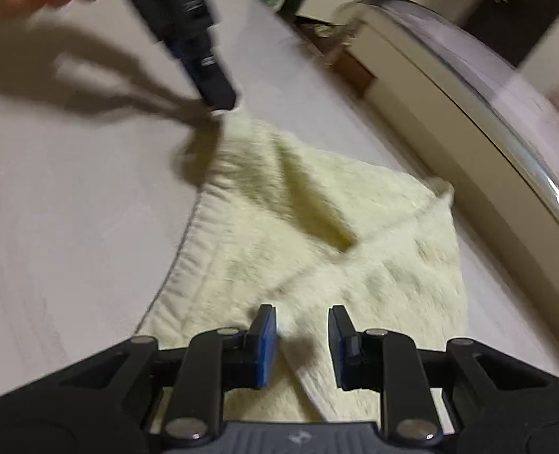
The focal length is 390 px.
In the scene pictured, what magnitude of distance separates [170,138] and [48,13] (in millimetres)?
191

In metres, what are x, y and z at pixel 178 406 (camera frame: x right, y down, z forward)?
(-0.018, 0.032, 0.063)

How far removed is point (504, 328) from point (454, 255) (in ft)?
0.291

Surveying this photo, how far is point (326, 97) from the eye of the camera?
37.0 centimetres

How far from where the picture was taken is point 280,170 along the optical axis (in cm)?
22.5

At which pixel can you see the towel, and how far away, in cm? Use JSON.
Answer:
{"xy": [326, 231], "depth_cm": 21.5}

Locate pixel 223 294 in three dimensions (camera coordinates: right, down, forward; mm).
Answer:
(-25, 30, 173)

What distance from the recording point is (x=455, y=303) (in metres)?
0.212

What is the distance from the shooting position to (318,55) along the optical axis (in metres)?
0.436

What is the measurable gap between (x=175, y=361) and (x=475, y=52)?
613mm

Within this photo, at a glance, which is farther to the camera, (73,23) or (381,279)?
(73,23)

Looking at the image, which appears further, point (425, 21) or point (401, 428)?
point (425, 21)

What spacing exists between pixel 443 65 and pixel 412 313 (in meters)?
0.256

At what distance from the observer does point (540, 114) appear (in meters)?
0.480

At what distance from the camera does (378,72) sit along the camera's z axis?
38.5 centimetres

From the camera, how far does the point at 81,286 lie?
14.7 cm

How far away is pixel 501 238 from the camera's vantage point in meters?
0.331

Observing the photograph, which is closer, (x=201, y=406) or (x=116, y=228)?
(x=201, y=406)
